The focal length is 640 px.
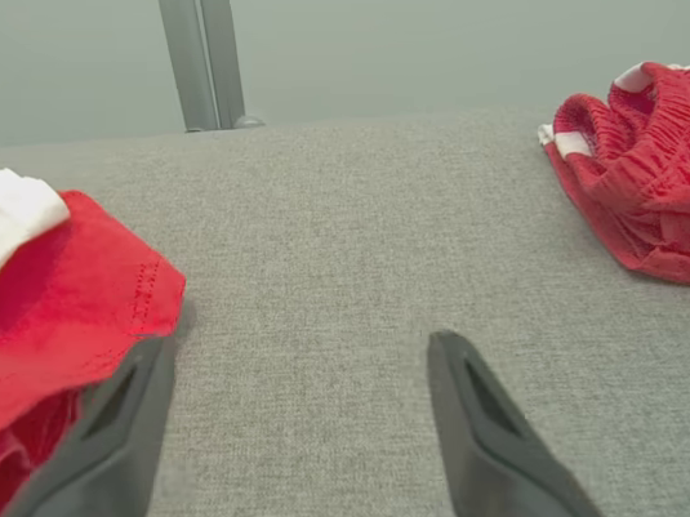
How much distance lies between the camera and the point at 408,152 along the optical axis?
35.7cm

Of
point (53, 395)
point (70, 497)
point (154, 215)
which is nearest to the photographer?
point (70, 497)

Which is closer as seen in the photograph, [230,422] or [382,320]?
[230,422]

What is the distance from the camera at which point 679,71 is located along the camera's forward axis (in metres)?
0.31

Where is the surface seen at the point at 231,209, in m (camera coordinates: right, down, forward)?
(-0.054, -0.023, 0.303)

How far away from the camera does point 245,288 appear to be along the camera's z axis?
25.0cm

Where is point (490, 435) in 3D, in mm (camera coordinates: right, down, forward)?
(19, 24, 86)

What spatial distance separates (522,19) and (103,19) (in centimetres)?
44.1

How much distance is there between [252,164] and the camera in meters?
0.35

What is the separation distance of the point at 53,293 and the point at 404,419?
13.3 cm

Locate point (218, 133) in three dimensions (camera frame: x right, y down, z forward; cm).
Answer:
(-8.2, -8.1, 41.4)

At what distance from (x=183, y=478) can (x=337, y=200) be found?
0.542 feet

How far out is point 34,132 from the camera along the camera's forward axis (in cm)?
72.2

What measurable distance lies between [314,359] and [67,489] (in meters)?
0.15

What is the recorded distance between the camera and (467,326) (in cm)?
23.0

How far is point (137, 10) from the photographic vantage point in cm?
66.4

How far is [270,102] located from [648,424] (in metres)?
0.62

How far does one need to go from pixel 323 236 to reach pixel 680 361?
14.1 cm

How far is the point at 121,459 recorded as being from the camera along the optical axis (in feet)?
0.25

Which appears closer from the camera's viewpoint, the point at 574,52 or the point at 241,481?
the point at 241,481

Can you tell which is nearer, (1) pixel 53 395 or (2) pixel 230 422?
(1) pixel 53 395

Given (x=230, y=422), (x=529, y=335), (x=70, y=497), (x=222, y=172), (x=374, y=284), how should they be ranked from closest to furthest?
1. (x=70, y=497)
2. (x=230, y=422)
3. (x=529, y=335)
4. (x=374, y=284)
5. (x=222, y=172)

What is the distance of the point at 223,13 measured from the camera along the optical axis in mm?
682
